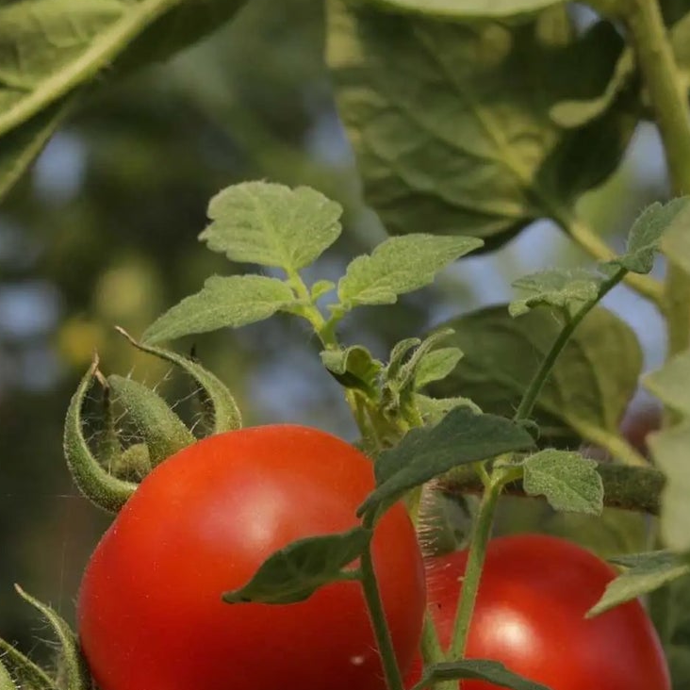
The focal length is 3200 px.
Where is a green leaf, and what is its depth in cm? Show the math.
Location: (472, 115)
Edges: (336, 90), (626, 145)
Size in the image = sqrt((626 - 336)^2 + (145 - 90)^2) = 295 px
True size: about 6.4 cm
Distance from the camera = focal length * true size / size in the image = 3200 * 6.4 / 295 = 69.4 cm
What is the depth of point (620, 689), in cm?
62.3
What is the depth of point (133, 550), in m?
0.553
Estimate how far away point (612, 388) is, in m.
0.688
